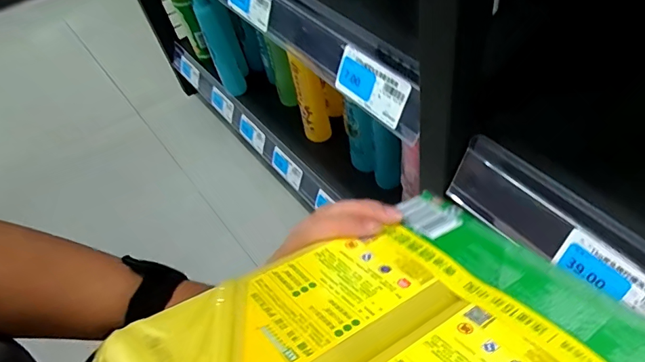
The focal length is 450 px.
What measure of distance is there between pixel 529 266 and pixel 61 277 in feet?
0.929

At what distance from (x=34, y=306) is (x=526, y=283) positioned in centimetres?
29.0

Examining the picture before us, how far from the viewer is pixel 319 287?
22.4 cm

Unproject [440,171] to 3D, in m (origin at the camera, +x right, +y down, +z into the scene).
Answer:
(0.088, -0.007, 0.332)

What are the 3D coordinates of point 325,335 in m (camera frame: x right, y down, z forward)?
(0.002, 0.069, 0.199)

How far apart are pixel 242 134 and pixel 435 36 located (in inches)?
24.78

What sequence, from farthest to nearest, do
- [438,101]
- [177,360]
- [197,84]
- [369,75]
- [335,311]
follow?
1. [197,84]
2. [369,75]
3. [438,101]
4. [335,311]
5. [177,360]

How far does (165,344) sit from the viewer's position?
195mm

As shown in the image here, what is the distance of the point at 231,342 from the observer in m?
0.198

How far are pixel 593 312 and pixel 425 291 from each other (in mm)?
81

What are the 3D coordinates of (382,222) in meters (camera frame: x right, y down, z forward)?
(0.036, 0.025, 0.264)

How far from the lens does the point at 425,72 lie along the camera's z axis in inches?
11.61

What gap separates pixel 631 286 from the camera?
9.69 inches

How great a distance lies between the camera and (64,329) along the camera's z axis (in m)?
0.317

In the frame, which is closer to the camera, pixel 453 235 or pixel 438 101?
pixel 453 235

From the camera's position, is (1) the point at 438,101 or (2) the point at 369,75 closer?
(1) the point at 438,101

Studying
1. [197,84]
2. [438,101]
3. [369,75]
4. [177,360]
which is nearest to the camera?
[177,360]

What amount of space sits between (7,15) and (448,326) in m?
1.782

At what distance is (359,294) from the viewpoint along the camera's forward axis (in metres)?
0.220

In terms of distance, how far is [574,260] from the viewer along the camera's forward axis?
0.272 meters

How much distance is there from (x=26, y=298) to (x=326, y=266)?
0.620ft

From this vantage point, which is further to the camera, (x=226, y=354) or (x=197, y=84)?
(x=197, y=84)

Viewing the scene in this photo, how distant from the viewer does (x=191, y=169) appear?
1337mm
